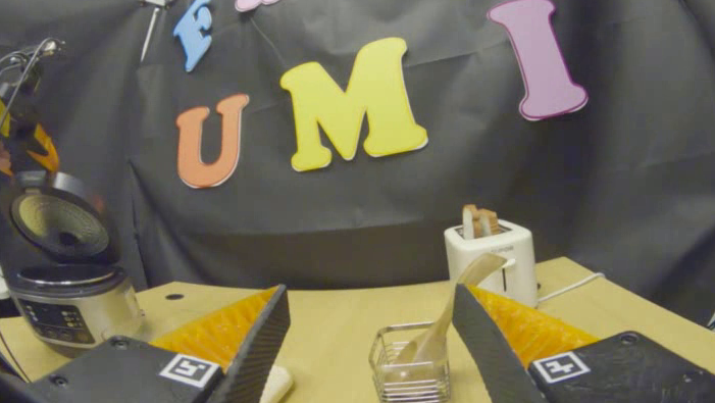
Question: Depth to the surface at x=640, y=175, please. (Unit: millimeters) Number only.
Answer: 528

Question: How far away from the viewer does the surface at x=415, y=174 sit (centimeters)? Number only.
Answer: 72.2

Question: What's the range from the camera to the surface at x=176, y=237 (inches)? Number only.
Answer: 41.6

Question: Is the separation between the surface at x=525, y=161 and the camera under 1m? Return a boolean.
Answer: True

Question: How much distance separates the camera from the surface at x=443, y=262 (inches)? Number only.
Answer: 28.7

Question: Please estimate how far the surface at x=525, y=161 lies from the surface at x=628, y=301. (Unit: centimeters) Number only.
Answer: 39.1

